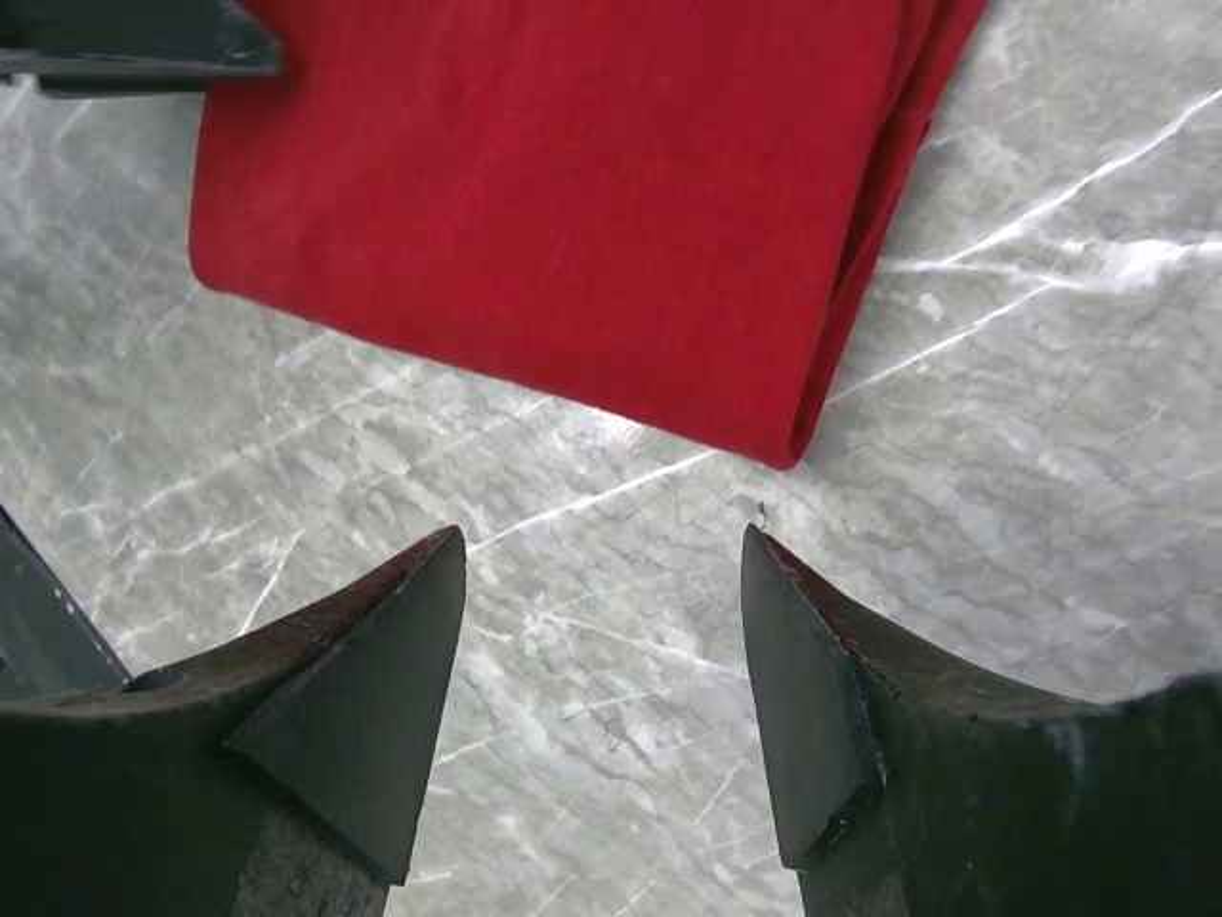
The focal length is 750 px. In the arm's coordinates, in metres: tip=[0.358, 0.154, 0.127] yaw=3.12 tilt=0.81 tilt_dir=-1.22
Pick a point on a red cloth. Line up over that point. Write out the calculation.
Red cloth: at (617, 205)
Where the gripper would land: (733, 467)
Offset right in the picture ≈ -0.030 m
Offset up in the picture ≈ 0.082 m
Picture right, in the arm's axes = (cos(yaw), sin(yaw)) = (cos(3.12), sin(3.12)) = (-1.000, 0.022)
Picture up, in the arm's axes = (-sin(yaw), cos(yaw)) = (-0.022, -1.000)
Move = offset right × picture right + offset up × picture up = -0.030 × (-1.000, 0.022) + 0.082 × (-0.022, -1.000) = (0.028, -0.083) m
Target = tip + move = (0.358, 0.154) + (0.028, -0.083) = (0.386, 0.071) m
Length of the move = √(0.028² + (-0.083)²) = 0.088 m
Lined up before the move (within 0.02 m)? 0.088 ≥ 0.02, so no
